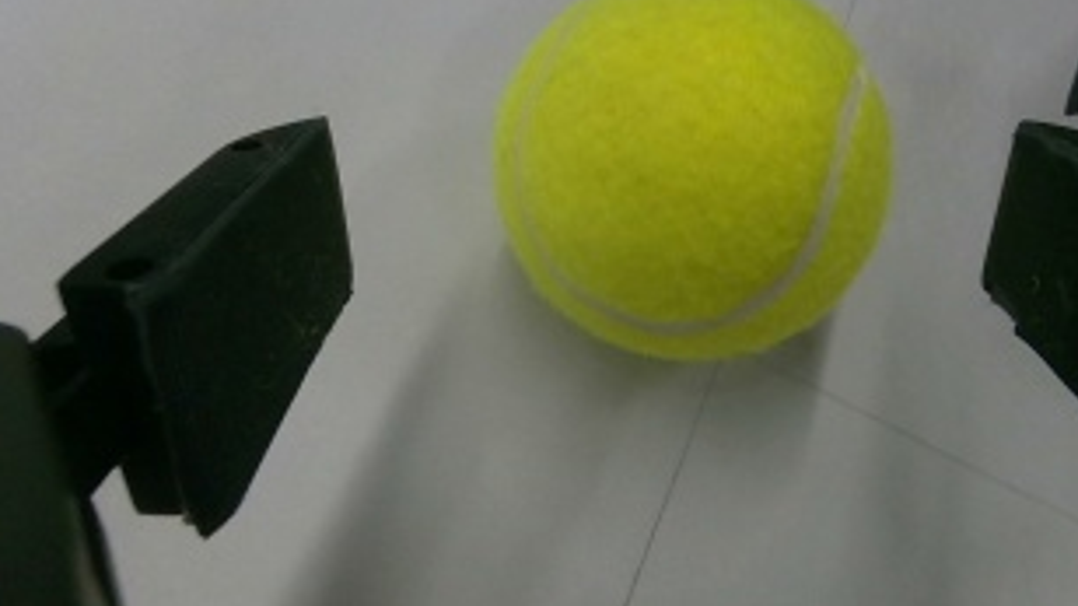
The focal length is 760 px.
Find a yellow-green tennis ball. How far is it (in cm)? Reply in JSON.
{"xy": [694, 148], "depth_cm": 10.3}
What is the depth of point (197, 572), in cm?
11.8
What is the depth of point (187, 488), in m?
0.068
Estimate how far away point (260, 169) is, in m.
0.081
